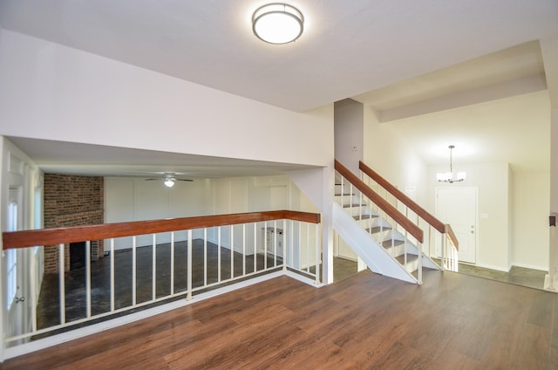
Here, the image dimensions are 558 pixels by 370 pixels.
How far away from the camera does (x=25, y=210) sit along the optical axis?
9.30 ft

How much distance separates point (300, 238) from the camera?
600cm

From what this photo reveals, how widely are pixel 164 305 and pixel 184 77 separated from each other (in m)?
2.15

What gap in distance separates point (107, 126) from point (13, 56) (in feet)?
1.95

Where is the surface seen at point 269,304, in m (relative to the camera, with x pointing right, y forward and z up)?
(-0.09, 2.54, -1.22)

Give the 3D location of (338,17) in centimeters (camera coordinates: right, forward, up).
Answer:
(34, 142, 95)

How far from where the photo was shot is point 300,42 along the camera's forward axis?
1.64 m

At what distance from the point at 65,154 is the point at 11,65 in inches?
40.4

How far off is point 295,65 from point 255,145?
0.98 metres

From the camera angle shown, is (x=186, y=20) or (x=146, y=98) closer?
(x=186, y=20)

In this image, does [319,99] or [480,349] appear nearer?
[480,349]

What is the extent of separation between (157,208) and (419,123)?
8.61 metres

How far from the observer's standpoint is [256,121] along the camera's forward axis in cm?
272

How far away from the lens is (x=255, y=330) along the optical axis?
6.86ft

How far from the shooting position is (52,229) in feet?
6.06

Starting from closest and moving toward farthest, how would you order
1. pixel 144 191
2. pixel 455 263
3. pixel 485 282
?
pixel 485 282 → pixel 455 263 → pixel 144 191

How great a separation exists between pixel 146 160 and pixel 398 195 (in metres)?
3.65

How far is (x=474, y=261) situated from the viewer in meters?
6.77

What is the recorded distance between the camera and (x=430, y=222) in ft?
11.6

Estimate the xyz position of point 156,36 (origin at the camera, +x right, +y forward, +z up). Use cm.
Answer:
(-78, 159, 95)

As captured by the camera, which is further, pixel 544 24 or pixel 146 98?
pixel 146 98

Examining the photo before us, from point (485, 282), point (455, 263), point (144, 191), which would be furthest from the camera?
point (144, 191)

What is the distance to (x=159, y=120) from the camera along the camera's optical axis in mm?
2070
